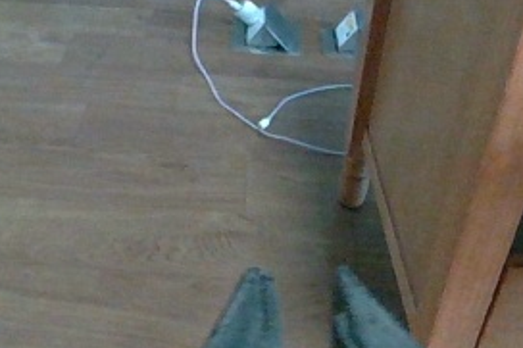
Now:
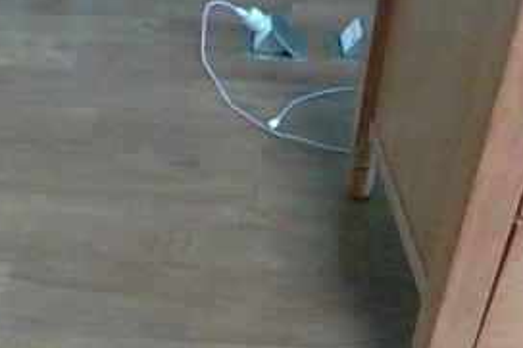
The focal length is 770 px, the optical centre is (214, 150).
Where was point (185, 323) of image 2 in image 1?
[169, 339]
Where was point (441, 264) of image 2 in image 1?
[430, 300]
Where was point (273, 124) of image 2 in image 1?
[264, 123]
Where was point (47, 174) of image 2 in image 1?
[32, 176]
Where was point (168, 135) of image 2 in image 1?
[157, 136]
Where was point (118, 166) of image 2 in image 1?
[105, 168]
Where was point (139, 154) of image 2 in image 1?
[126, 156]
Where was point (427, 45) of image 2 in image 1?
[421, 65]
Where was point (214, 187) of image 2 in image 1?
[202, 192]
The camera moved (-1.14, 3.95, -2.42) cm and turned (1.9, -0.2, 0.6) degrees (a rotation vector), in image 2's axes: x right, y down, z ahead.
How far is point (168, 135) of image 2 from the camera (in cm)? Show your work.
Match in image 1: (157, 136)
Lens distortion: small
With the camera's turn undone = (157, 136) rotated by (-1.9, 0.2, -0.6) degrees = (160, 162)
Shift in y = 162 - 135 = 27 px
Pixels from centre = 162 - 150 = 12 px
Depth = (focal length · move down - pixels from centre · move ahead) / shift = (770 · 3.95 - 12 · (-2.42)) / 27 = (3041.5 - (-29.04)) / 27 = 3070.54 / 27 = 113.7 cm
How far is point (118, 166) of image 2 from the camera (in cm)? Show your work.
Match in image 1: (105, 168)
Lens distortion: small
With the camera's turn undone = (105, 168) rotated by (-1.9, 0.2, -0.6) degrees = (108, 195)
Shift in y = 195 - 166 = 29 px
Pixels from centre = 195 - 150 = 45 px
Depth = (focal length · move down - pixels from centre · move ahead) / shift = (770 · 3.95 - 45 · (-2.42)) / 29 = (3041.5 - (-108.9)) / 29 = 3150.4 / 29 = 108.6 cm
